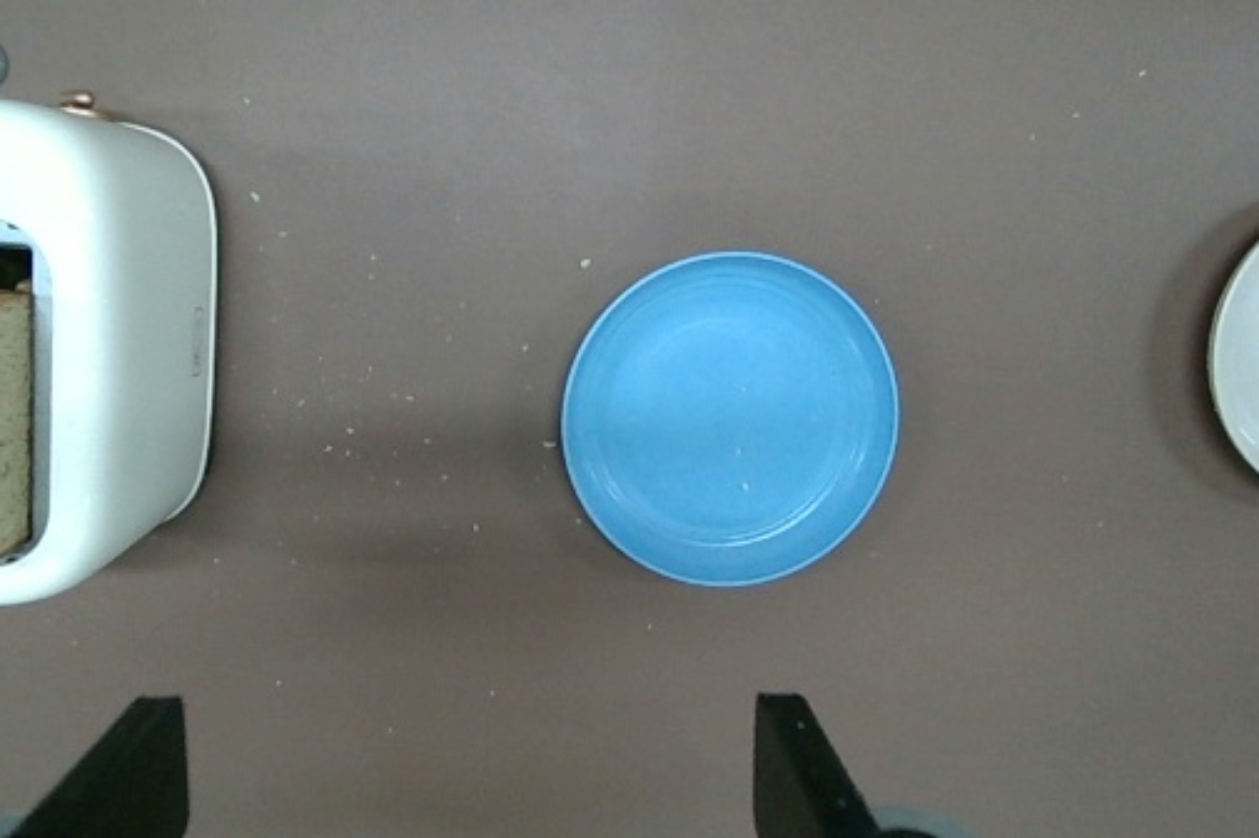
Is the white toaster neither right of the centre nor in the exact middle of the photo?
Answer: yes
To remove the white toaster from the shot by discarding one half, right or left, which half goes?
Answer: left
